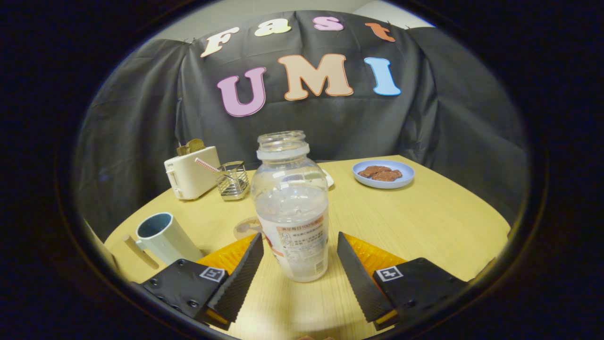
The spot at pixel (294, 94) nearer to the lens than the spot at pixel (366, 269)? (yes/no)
No.
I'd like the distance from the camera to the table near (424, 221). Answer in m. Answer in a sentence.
From where the picture was taken, the table near (424, 221) is about 0.205m away.
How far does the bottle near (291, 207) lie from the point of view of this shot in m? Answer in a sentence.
The bottle near (291, 207) appears at a camera distance of 0.104m.
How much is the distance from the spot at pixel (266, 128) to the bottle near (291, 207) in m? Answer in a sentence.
The straight-line distance between the spot at pixel (266, 128) and the bottle near (291, 207) is 0.716m.
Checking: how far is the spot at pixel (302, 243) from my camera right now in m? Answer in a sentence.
From where the picture was taken, the spot at pixel (302, 243) is about 0.113m away.
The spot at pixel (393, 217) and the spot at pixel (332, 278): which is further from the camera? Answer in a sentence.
Between the spot at pixel (393, 217) and the spot at pixel (332, 278), the object deeper in the scene is the spot at pixel (393, 217).
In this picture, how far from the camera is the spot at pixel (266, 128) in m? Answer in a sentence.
The spot at pixel (266, 128) is at a depth of 0.727m.
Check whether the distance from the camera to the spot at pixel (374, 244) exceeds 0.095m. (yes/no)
Yes.
